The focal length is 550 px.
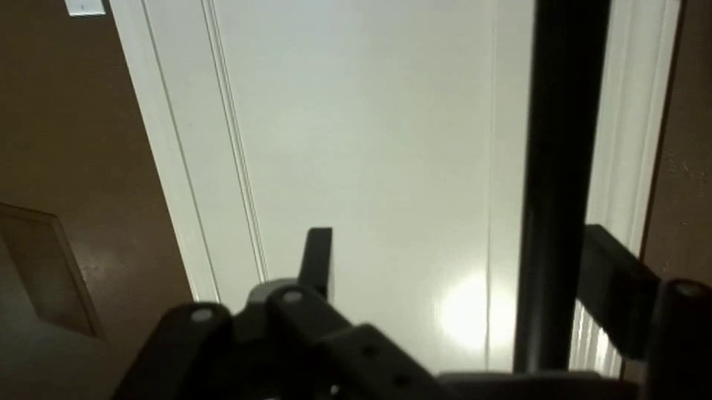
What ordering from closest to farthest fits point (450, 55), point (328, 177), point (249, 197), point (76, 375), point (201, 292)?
point (450, 55) → point (328, 177) → point (249, 197) → point (201, 292) → point (76, 375)

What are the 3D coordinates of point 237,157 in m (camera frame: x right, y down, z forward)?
(-0.177, -0.063, 0.813)

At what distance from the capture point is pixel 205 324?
0.11 m

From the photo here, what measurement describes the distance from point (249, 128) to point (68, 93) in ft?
1.21

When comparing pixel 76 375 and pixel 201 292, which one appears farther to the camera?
pixel 76 375

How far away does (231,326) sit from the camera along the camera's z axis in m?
0.12

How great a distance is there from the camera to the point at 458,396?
0.267 ft

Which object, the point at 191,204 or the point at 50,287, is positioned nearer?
the point at 191,204

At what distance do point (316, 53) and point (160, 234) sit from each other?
1.624 feet

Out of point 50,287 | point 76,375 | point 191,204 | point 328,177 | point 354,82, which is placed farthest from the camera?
point 76,375

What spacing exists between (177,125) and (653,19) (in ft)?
2.12

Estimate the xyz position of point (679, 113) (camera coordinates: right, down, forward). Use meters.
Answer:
(0.319, -0.086, 0.537)

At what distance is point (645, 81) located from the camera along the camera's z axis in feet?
1.69

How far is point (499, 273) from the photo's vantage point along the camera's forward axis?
27.77 inches

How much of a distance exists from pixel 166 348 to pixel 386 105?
1.937ft

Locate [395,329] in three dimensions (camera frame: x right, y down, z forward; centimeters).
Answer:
(6.0, 19.6, 83.2)

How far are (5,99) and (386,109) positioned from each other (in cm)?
75.9

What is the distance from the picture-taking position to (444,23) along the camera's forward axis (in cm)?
59.2

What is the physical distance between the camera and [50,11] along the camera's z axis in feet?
2.77

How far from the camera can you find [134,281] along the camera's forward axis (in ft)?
3.58

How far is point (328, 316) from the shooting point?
0.11 meters

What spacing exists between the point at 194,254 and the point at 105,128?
261 mm

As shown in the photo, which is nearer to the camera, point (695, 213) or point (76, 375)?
point (695, 213)
